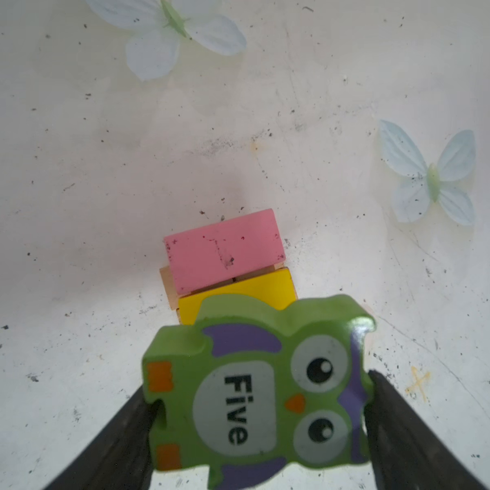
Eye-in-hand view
(1) In a camera coordinate system whose z axis points into the scene, would the green owl block seen at (255, 382) sit at a lower z than the tower seen at (221, 263)?
Solution: yes
(2) If a loop walks image rows from top to bottom, which of the tower seen at (221, 263) or the green owl block seen at (255, 382) does it hit last?
Solution: the green owl block
(3) If this were one lens of a stereo pair, which would show the larger disparity between left and right images: the tower seen at (221, 263) or the green owl block seen at (255, 382)?
Solution: the green owl block
